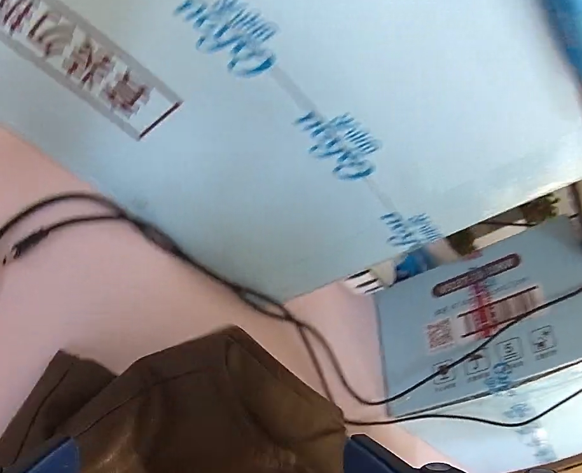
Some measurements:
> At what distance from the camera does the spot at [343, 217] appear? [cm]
Looks like 30.7 cm.
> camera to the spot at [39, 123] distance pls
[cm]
I'd estimate 24.8 cm.
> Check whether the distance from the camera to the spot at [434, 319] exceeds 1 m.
nope
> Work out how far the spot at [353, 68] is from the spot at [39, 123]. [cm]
Roughly 17.7 cm.
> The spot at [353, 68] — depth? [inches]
Depth: 9.2 in.
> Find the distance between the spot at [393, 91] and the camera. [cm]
About 24.1 cm.
